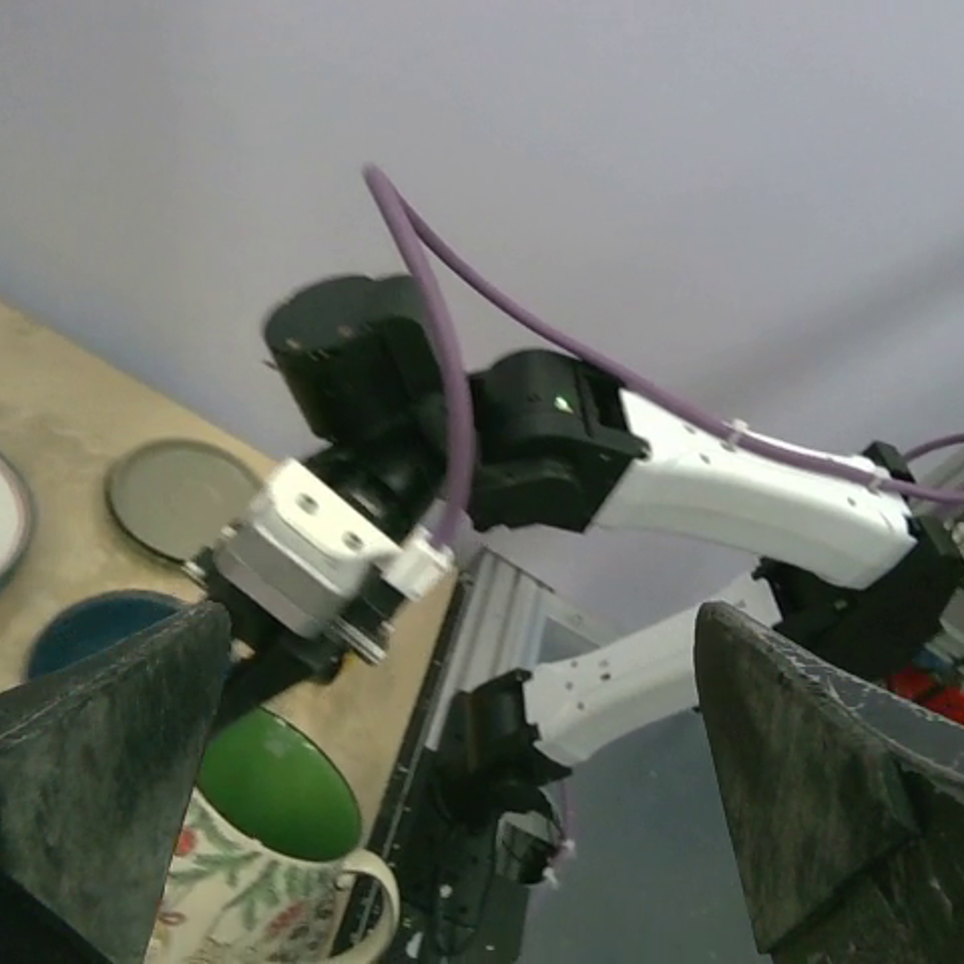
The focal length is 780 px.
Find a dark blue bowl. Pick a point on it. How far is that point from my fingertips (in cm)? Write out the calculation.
Where the fingertips would meet: at (460, 620), depth ≈ 14.8 cm
Dark blue bowl: at (103, 621), depth ≈ 55.9 cm
Ahead = object depth - fingertip depth = 55.9 - 14.8 = 41.1 cm
Right of the fingertips ≈ -28.1 cm
Down from the fingertips ≈ 7.1 cm
Total distance = sqrt(ahead^2 + right^2 + down^2) = sqrt(41.1^2 + (-28.1)^2 + 7.1^2) = 50.3 cm
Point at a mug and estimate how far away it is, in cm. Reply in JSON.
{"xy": [268, 852], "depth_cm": 31.1}
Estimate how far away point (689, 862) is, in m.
0.757
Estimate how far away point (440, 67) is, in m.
0.612
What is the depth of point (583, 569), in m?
0.894
